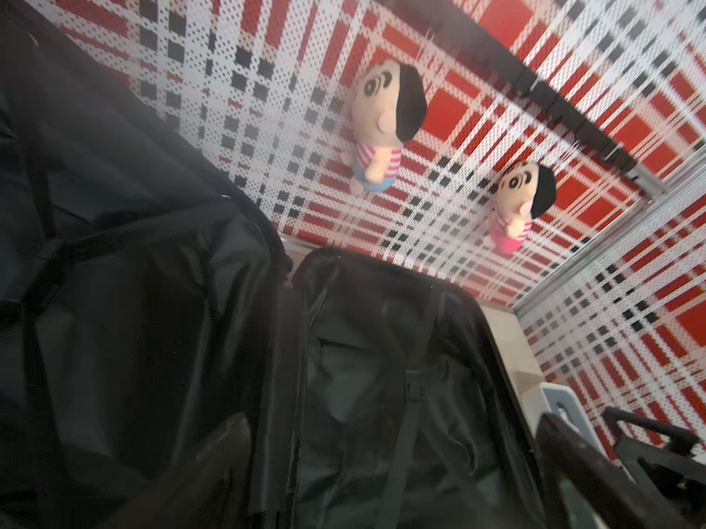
Q1. how far do I still have to push forward to be even with the suitcase at (181, 392)
In inches, please. Return JSON.
A1. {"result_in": 6.0}

Q2. Tell me the sideways distance I'd have to cover to line up with the suitcase at (181, 392). In inches, please. Return JSON. Count right as positive.
A2. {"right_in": -8.4}

